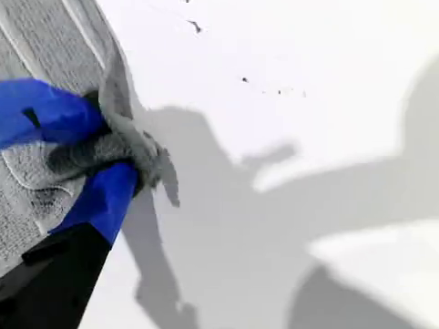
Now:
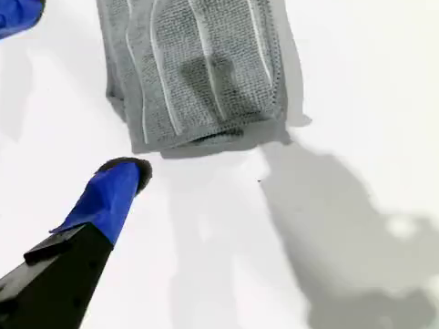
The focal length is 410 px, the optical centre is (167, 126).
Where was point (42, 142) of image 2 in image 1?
out of view
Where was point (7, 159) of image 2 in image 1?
out of view
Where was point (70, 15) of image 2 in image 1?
out of view
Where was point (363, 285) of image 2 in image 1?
out of view
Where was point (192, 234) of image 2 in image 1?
out of view
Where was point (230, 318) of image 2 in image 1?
out of view
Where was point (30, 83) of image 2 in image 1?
out of view
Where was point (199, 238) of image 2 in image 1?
out of view
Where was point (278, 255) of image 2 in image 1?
out of view
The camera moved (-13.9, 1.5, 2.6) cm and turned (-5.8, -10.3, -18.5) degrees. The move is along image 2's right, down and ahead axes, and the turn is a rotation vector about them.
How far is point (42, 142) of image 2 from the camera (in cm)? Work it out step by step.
Match in image 1: out of view, so can't triangulate
Depth by eye ≈ 30.8 cm
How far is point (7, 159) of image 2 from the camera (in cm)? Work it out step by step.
Match in image 1: out of view, so can't triangulate
Depth by eye ≈ 34.1 cm
